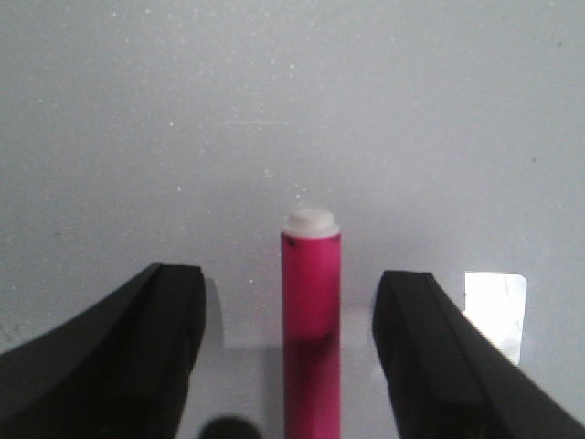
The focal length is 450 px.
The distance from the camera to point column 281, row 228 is 116 mm.
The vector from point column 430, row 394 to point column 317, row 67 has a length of 83 mm.
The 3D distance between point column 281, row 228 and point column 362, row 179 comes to 27 mm.
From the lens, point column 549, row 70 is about 122 mm away.
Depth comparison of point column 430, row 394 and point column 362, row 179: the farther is point column 362, row 179.
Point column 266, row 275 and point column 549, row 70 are 95 mm apart.
